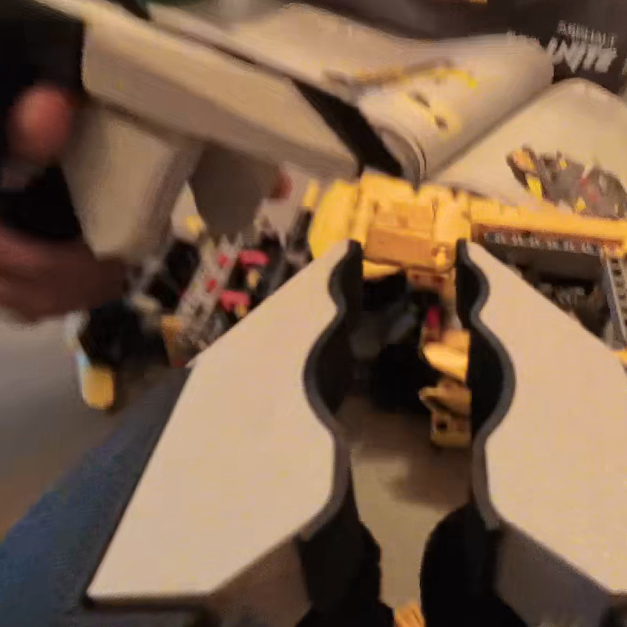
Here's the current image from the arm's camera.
Query: What's the camera depth reading for the spot at pixel <311, 562>? Use cm.
Result: around 7.1 cm
Query: Please tell me the depth of the spot at pixel <394, 79> as seen from the camera. Use cm.
Result: around 41.9 cm
Query: Distance between the spot at pixel <111, 438> and the spot at pixel <311, 562> please
Use cm.
Result: around 3.4 cm
Query: In terms of distance from the camera, by what margin does the spot at pixel <407, 7> exceed the spot at pixel <111, 438>? Use cm.
Result: around 44.4 cm
Query: Work out how far the spot at pixel <407, 7> is from the spot at pixel <148, 449>. Use cm.
Result: around 54.7 cm
Query: Which is the more faraway one, the spot at pixel <343, 1> or the spot at pixel <148, 449>?
Result: the spot at pixel <343, 1>
Query: How far from the camera would you say the spot at pixel <194, 98> is? Use cm.
Result: around 13.9 cm
